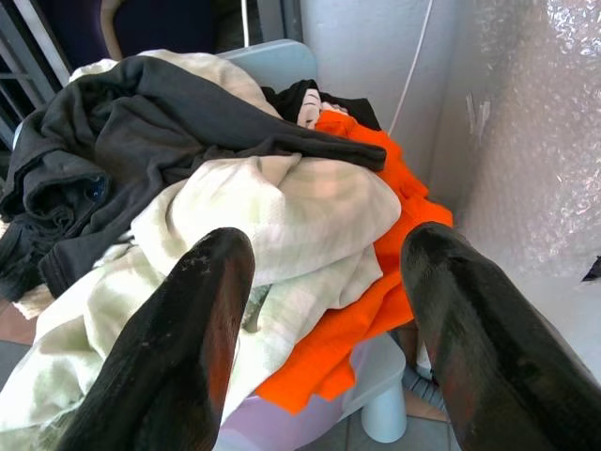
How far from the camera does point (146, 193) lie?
24.7cm

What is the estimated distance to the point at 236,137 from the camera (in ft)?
0.98

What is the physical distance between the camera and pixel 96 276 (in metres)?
0.21

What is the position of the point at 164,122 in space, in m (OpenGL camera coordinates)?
(-0.110, 0.080, -0.300)

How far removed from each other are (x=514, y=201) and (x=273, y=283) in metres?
0.29

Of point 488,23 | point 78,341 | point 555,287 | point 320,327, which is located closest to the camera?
point 78,341

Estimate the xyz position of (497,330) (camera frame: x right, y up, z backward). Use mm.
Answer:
(31, -17, -62)

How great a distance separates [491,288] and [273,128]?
0.24m

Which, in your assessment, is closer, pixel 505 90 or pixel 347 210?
pixel 347 210

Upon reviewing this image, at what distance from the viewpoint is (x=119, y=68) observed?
0.33 meters

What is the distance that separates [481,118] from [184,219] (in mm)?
318

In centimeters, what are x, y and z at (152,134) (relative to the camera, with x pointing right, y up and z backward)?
(-11.3, 6.7, -28.4)

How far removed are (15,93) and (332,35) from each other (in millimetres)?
922

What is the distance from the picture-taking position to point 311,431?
18.81 inches

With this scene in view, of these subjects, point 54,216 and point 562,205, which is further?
point 562,205

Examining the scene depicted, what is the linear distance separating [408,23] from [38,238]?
0.79m

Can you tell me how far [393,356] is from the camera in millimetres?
563

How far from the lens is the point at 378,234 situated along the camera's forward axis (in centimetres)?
23.5

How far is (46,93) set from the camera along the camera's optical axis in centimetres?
108.6

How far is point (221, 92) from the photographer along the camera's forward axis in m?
0.30

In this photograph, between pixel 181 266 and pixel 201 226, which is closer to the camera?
pixel 181 266

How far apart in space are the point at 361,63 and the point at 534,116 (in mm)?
604

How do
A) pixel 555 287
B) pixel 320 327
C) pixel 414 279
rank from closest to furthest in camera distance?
pixel 414 279 → pixel 320 327 → pixel 555 287
